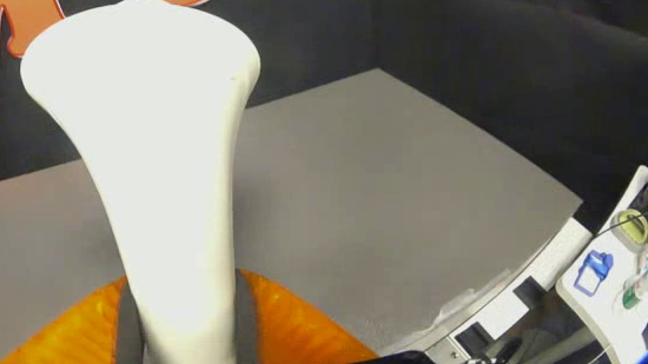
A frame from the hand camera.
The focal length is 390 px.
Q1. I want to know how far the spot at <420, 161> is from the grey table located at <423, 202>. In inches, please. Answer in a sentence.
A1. The 3D distance between the spot at <420, 161> and the grey table located at <423, 202> comes to 2.0 inches.

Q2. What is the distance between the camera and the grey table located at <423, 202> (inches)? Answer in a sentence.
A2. From the lens, the grey table located at <423, 202> is about 12.1 inches away.

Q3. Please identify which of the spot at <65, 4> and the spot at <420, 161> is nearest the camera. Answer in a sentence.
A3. In this photo, of the spot at <65, 4> and the spot at <420, 161>, the one closer to the camera is the spot at <420, 161>.

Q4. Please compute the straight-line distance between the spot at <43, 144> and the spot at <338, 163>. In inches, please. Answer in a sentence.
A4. The Euclidean distance from the spot at <43, 144> to the spot at <338, 163> measures 27.7 inches.

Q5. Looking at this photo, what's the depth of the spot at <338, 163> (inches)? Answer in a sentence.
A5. In this image, the depth of the spot at <338, 163> is roughly 13.2 inches.

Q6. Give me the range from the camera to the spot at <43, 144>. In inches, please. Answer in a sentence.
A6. From the viewpoint of this photo, the spot at <43, 144> is 26.5 inches away.

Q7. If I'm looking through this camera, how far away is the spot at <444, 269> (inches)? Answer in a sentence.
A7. In this image, the depth of the spot at <444, 269> is roughly 10.3 inches.

